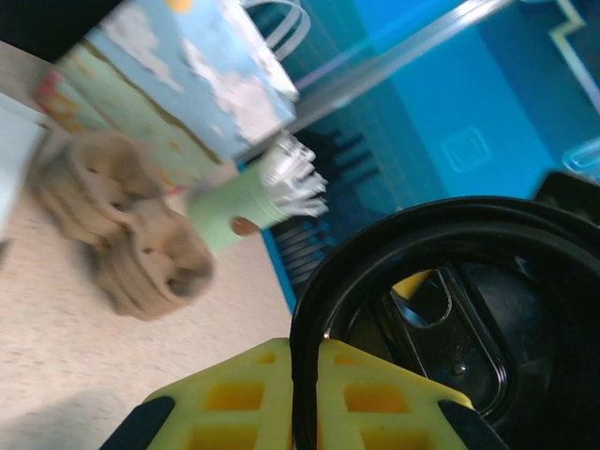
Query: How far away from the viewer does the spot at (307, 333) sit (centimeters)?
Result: Approximately 8.0 centimeters.
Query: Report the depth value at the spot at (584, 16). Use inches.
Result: Somewhere near 26.7 inches.
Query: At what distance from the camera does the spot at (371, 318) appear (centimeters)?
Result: Close to 9.5 centimeters.
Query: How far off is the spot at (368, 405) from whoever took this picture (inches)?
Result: The spot at (368, 405) sits about 2.8 inches away.
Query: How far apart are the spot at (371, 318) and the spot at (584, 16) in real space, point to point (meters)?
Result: About 0.881 meters, straight-line.
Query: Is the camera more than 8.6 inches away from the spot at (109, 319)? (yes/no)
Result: Yes
